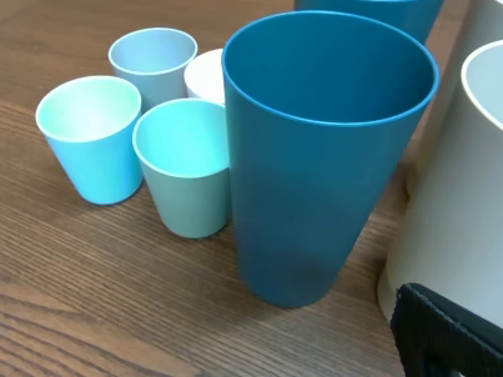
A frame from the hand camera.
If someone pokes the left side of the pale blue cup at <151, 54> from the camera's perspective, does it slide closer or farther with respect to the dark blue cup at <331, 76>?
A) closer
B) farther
A
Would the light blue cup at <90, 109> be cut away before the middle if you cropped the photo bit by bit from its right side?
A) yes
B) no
B
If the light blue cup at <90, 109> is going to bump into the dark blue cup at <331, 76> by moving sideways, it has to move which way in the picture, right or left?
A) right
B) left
A
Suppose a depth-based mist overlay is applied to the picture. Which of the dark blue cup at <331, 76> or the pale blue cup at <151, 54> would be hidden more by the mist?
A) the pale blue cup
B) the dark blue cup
A
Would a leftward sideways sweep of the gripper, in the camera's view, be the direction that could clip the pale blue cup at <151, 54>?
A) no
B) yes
B
